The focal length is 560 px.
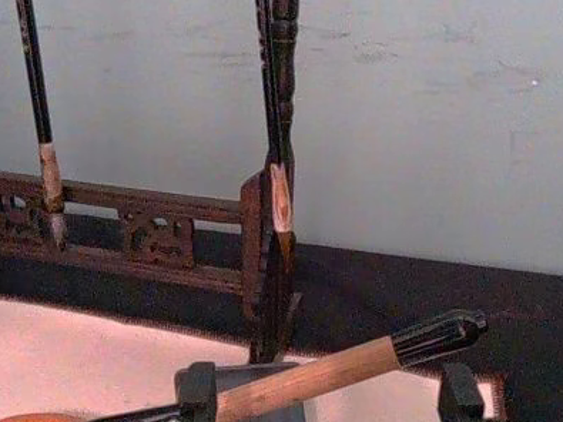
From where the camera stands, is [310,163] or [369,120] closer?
[369,120]

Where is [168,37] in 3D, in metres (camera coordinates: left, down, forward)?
(0.092, -0.142, 0.461)

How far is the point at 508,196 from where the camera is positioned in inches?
17.33

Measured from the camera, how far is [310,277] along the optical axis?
44.6cm

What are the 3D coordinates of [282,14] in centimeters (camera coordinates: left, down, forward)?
(-0.1, -9.4, 26.8)

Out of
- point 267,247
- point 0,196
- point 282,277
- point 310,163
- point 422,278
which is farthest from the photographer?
point 310,163

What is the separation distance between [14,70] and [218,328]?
315 mm

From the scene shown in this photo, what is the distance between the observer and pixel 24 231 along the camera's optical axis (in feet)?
1.223

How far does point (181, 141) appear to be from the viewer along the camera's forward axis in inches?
19.64

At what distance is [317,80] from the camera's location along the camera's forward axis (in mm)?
443

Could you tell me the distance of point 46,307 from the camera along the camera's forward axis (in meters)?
0.408

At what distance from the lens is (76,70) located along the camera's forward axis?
0.498m

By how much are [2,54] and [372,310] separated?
397 mm

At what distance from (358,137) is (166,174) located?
0.595 feet

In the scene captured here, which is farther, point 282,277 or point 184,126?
point 184,126

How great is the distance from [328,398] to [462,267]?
0.191m

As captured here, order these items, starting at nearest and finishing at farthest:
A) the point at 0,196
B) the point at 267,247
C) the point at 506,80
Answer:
the point at 267,247, the point at 0,196, the point at 506,80

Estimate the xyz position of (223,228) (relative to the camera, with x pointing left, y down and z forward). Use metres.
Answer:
(0.053, 0.016, 0.522)

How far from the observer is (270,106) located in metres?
0.278

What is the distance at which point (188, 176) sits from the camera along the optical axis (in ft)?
1.679

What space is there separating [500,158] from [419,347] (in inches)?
10.50

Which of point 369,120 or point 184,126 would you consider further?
point 184,126

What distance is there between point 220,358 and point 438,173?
22.5 centimetres
